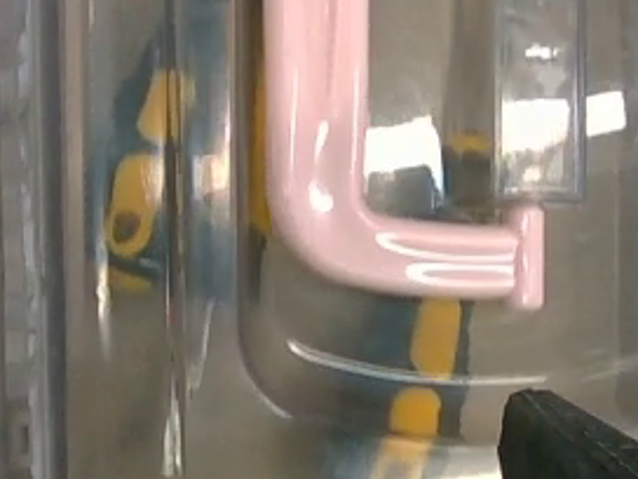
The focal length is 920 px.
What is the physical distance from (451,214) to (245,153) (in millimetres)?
45

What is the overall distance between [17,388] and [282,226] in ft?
0.299

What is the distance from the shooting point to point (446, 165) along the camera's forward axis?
0.620 feet

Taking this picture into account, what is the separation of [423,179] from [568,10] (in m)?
0.047

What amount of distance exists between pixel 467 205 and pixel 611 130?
4.5 centimetres

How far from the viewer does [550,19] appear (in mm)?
192

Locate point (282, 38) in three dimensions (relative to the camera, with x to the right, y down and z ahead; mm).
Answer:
(-7, -36, 170)

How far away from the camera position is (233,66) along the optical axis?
0.568ft

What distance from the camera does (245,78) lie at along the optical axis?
174 millimetres

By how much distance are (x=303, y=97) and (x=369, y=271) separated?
0.113ft

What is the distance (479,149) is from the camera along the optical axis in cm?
19.0

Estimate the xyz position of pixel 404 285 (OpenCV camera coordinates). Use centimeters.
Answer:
(1.6, 0.9, 17.8)

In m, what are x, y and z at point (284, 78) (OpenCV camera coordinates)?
(-0.006, -0.029, 0.170)

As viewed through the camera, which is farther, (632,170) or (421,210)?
(632,170)

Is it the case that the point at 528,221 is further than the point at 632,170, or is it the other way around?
the point at 632,170

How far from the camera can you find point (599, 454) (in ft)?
0.361

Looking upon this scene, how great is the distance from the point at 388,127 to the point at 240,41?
34 mm

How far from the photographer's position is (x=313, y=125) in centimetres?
17.1

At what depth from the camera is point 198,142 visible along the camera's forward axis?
0.170 meters

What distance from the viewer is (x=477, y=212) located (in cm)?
19.0
